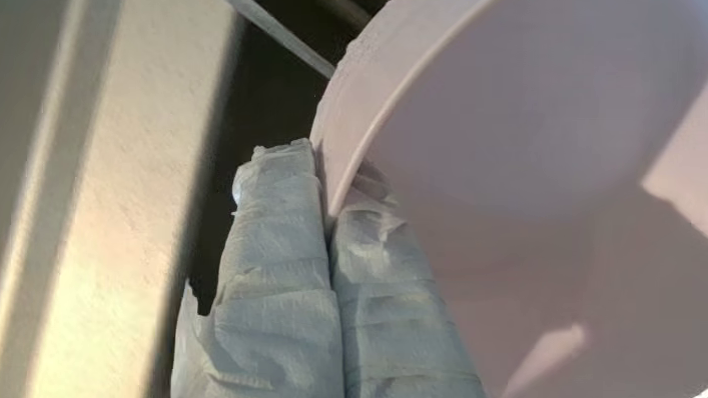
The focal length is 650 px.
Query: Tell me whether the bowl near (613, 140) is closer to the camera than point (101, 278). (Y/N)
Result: Y
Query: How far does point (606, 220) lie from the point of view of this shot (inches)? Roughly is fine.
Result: About 8 inches from the camera.
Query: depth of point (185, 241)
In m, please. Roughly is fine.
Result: About 0.48 metres.
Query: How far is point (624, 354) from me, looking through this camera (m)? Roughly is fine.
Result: Maybe 0.19 metres.
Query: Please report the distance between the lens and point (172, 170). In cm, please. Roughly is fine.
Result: 49 centimetres.
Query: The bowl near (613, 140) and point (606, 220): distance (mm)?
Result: Around 24 millimetres, point to point.
